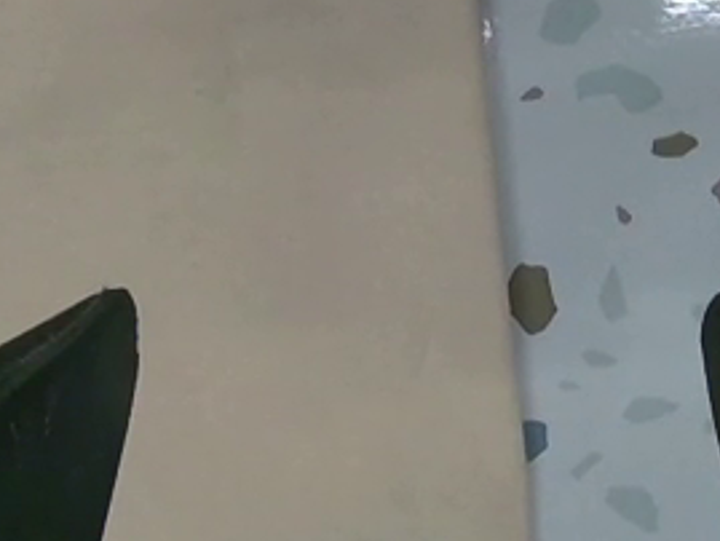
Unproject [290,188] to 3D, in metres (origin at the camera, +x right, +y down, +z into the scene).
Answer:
(-0.017, -0.020, 0.259)

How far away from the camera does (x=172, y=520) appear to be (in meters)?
0.318

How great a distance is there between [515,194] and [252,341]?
0.081 m

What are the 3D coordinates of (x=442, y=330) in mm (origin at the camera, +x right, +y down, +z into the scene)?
(22, 15, 273)

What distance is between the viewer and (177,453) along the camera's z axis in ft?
0.999

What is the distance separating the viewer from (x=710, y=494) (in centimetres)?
29.0

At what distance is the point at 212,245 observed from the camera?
0.883 feet

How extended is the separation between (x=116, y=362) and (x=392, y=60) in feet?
0.391

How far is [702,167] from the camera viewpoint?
24.3 cm

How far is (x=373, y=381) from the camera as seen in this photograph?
0.284m

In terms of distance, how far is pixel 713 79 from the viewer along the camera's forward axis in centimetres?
23.2

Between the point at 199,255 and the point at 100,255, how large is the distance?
1.02 inches

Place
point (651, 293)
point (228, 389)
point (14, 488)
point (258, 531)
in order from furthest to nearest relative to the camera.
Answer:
1. point (258, 531)
2. point (228, 389)
3. point (651, 293)
4. point (14, 488)

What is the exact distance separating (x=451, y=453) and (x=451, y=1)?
126 mm

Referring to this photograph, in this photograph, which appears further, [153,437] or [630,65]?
[153,437]

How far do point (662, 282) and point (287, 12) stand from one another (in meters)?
0.113

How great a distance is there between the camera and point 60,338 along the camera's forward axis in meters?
0.126

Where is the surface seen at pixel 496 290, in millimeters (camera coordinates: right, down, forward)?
(35, 5, 265)

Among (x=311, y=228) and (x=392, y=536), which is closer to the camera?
(x=311, y=228)

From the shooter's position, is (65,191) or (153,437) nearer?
(65,191)

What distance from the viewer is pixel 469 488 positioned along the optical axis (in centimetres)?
29.8

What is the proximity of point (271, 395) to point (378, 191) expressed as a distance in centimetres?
6.9

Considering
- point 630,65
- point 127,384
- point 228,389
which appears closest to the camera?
point 127,384
